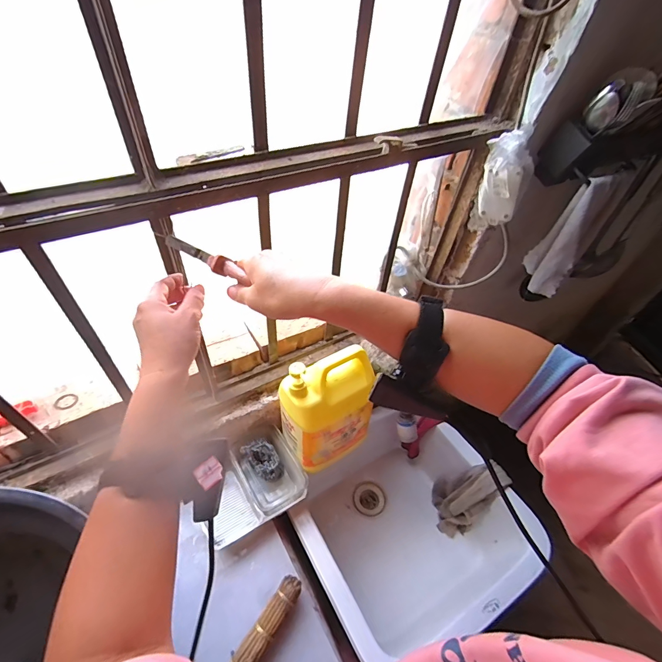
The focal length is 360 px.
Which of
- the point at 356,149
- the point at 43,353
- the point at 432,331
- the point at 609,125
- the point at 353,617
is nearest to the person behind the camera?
the point at 432,331

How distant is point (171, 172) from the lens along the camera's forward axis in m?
0.42

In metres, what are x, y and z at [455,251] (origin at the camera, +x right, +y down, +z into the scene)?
(0.276, -0.177, 0.805)

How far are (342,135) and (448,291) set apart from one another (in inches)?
19.52

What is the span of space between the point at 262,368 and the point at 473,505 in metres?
0.59

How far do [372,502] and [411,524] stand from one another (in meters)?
0.11

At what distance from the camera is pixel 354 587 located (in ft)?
2.67

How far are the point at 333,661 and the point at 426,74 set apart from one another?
3.052 ft

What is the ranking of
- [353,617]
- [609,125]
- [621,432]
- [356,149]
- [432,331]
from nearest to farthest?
1. [621,432]
2. [432,331]
3. [356,149]
4. [609,125]
5. [353,617]

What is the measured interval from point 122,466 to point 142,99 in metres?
0.41

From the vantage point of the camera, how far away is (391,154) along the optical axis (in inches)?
20.47

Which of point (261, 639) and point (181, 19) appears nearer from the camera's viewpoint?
point (181, 19)

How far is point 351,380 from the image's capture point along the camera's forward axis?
705 mm

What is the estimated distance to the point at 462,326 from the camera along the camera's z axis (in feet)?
1.01

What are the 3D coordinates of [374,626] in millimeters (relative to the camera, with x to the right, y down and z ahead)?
(91, 624, 764)

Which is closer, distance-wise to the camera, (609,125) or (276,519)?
(609,125)

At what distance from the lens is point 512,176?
58.6 centimetres

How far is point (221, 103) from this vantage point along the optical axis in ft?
1.51

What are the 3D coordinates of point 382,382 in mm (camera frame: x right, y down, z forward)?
(49, 49, 338)

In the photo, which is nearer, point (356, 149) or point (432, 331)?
point (432, 331)

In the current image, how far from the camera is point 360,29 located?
0.43 meters

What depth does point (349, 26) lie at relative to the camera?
433 mm

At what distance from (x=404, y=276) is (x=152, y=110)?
552 millimetres
